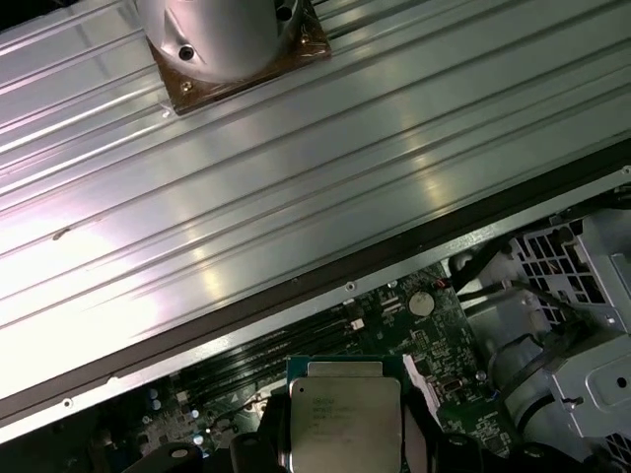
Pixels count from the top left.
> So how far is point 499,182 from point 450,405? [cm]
About 20.1 cm.
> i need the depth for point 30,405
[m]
About 0.173 m.
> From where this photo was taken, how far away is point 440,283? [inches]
About 12.2 in.
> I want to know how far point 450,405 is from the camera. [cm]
About 30.8 cm.
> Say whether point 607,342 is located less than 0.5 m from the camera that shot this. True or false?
True.
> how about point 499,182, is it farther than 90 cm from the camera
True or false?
False.
